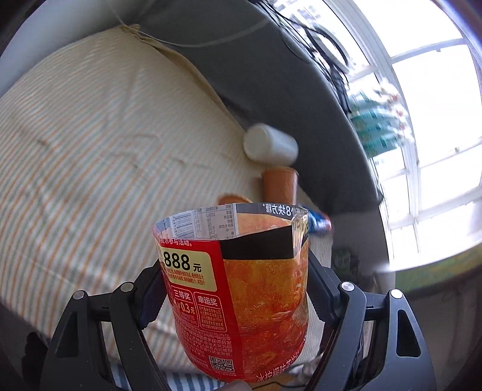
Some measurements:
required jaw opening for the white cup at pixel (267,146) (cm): 6.7
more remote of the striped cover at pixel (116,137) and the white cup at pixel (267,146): white cup
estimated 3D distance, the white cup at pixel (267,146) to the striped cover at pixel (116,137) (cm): 23.7
